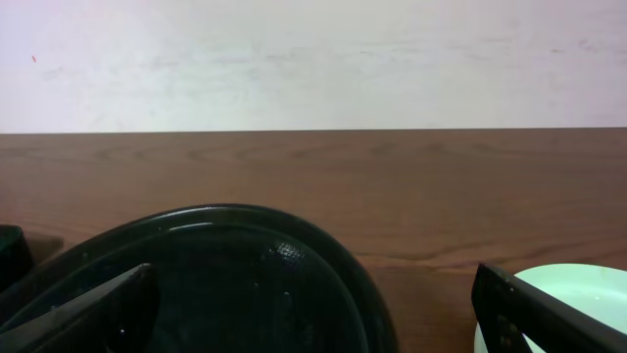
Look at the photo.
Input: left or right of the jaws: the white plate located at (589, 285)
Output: right
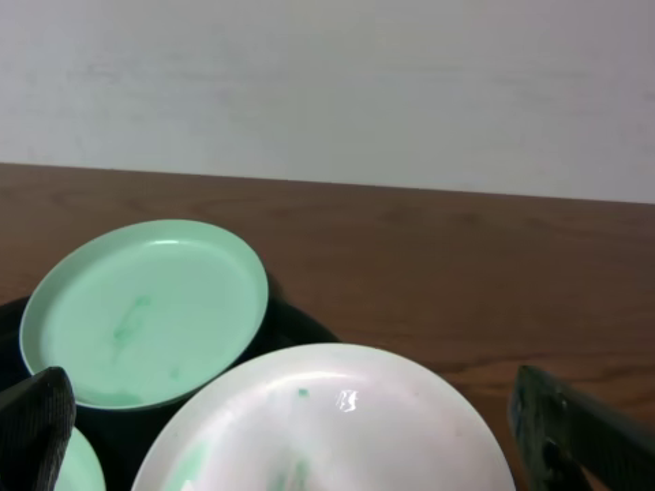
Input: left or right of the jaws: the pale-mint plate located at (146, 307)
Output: left
